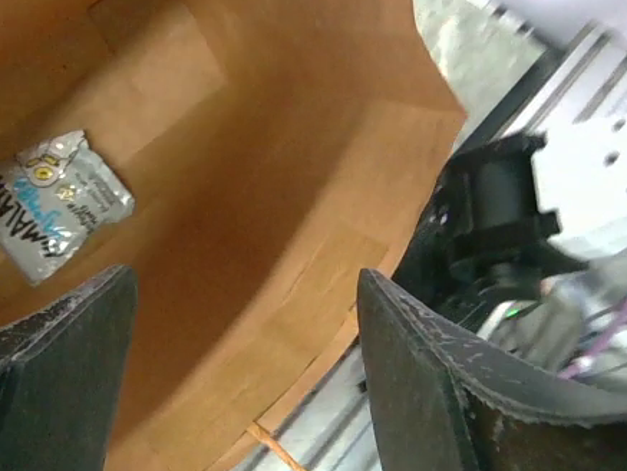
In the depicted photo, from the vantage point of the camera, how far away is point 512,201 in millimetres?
305

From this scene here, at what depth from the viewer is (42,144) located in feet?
1.323

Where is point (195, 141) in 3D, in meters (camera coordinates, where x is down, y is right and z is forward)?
(-0.078, -0.097, 0.455)

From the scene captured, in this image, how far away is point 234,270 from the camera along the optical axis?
342 millimetres

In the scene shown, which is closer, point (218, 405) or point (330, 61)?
point (218, 405)

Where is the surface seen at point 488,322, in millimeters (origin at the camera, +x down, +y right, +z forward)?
(62, 125, 417)

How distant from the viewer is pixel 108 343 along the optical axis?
124mm

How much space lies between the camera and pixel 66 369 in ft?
0.327

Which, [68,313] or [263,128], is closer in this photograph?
[68,313]

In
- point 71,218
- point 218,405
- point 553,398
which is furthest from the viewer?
point 71,218

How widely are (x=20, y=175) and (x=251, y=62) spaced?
19.3cm

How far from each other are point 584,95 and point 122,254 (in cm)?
42.7

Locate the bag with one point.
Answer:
[243,125]

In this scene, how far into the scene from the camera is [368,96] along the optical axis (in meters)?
0.322

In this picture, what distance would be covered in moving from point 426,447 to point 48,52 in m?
0.408

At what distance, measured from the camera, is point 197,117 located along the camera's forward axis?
0.464 metres

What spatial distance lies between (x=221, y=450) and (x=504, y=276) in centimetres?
17.3

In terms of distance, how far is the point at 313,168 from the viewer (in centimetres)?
34.1
